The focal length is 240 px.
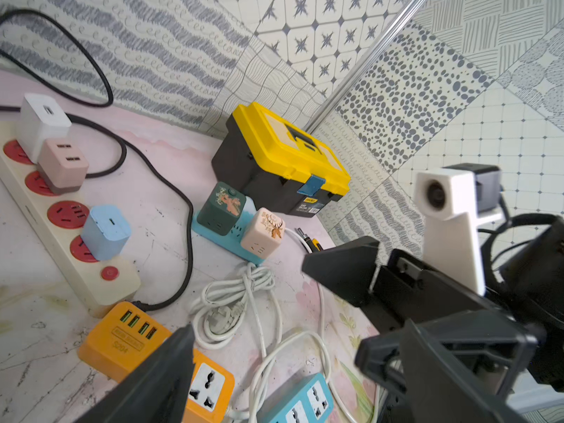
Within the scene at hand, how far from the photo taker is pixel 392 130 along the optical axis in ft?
2.397

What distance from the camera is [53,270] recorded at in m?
0.278

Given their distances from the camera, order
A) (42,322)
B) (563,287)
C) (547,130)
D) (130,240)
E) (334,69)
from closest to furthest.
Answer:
(563,287), (42,322), (130,240), (547,130), (334,69)

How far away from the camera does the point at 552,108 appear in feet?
1.620

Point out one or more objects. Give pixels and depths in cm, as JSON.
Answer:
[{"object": "cream power strip", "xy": [123, 286], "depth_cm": 28.4}, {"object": "pink plug", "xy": [61, 164], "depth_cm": 26.7}, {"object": "blue plug", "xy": [105, 233], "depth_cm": 25.9}, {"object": "orange strip", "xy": [125, 338], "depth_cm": 25.4}, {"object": "white plug", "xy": [41, 124], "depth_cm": 26.7}]

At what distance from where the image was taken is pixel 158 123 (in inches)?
21.95

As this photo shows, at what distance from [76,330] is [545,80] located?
3.097 feet

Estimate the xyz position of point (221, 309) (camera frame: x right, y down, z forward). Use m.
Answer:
(-0.085, 0.131, 0.350)

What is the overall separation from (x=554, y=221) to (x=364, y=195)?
626 millimetres

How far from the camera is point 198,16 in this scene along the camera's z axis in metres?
0.480

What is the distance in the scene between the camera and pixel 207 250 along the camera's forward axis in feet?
1.409

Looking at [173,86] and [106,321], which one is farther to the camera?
[173,86]

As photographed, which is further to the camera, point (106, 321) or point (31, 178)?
point (31, 178)

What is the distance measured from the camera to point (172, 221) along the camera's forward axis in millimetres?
421

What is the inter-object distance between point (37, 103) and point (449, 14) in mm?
926

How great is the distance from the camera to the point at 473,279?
0.159 metres

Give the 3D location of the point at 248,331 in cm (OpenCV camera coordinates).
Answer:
(-5.1, 17.8, 38.4)

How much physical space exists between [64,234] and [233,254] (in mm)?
241
